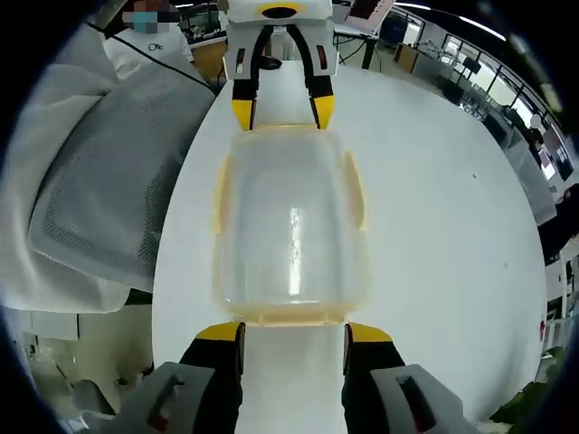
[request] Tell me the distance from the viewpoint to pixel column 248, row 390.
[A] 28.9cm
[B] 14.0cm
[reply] [B]
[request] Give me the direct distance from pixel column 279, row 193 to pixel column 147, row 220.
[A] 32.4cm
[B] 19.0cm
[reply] [B]
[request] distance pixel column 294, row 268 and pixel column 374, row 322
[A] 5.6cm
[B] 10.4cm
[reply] [B]
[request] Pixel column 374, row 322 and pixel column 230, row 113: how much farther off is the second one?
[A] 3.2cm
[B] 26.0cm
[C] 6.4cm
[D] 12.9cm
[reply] [D]
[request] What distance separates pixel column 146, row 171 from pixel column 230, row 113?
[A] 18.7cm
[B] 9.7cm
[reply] [A]
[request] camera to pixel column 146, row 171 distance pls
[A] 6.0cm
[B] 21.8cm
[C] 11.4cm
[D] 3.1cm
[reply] [B]
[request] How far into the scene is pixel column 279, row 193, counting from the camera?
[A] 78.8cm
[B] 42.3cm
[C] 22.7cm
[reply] [C]
